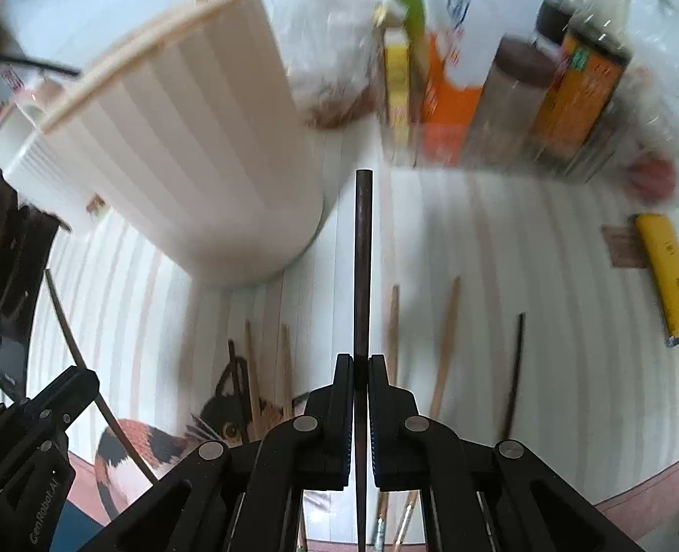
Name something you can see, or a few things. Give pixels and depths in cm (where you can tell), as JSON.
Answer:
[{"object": "holder", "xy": [198, 147], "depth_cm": 12.9}, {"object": "mat", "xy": [535, 256], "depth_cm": 23.7}, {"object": "dark brown chopstick", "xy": [363, 256]}]

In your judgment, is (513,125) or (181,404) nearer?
(513,125)

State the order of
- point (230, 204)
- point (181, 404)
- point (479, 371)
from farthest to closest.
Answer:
1. point (181, 404)
2. point (479, 371)
3. point (230, 204)

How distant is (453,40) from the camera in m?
0.161

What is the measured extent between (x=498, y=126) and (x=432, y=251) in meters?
0.132

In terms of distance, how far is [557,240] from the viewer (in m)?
0.238

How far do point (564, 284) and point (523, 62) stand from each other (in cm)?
19.9

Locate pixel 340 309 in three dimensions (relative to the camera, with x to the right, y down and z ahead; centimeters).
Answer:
(0.1, 2.7, 25.1)

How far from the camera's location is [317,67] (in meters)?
0.294

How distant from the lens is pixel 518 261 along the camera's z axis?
9.38 inches

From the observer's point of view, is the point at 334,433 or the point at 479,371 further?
the point at 479,371

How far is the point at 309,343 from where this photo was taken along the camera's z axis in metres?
0.245

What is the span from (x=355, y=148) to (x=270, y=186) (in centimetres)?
15.6

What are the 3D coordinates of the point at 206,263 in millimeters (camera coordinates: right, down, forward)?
(-102, -10, 218)

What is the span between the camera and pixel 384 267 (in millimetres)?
257

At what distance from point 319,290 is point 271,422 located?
119 millimetres

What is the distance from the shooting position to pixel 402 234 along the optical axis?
0.265m

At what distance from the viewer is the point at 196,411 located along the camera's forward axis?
23.9 cm
